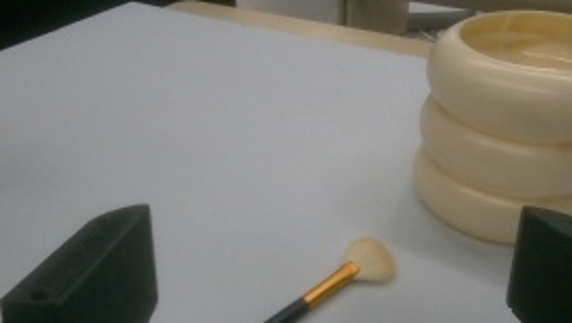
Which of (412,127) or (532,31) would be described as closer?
(532,31)

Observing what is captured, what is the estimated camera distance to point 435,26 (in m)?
2.478

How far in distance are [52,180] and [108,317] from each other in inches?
11.26

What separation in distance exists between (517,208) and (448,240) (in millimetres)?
41

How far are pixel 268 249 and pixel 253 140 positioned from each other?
11.6 centimetres

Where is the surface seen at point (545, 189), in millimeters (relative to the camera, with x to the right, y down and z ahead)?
(126, 14, 225)

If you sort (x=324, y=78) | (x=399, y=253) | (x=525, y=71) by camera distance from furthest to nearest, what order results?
(x=324, y=78), (x=399, y=253), (x=525, y=71)

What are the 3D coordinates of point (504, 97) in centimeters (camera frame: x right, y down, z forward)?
(9.8, -2.8, 21.0)

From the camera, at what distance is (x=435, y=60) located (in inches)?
9.45

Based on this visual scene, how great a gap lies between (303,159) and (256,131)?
0.054 meters

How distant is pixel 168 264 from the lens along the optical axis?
25.7 cm

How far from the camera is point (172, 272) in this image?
252 millimetres

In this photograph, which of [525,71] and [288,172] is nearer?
[525,71]

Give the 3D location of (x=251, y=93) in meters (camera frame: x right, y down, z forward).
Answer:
(-0.030, -0.060, 0.419)

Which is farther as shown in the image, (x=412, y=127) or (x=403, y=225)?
(x=412, y=127)

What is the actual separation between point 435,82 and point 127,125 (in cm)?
25.2

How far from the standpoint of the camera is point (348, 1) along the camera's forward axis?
74.02 inches

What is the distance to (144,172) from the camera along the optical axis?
0.329 meters

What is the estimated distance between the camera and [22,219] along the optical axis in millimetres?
294

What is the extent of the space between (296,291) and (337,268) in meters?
0.027

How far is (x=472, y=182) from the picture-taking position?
0.795 feet

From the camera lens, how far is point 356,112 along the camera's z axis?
38.1cm

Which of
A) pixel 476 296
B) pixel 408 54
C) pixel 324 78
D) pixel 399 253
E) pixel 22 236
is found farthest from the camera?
pixel 408 54
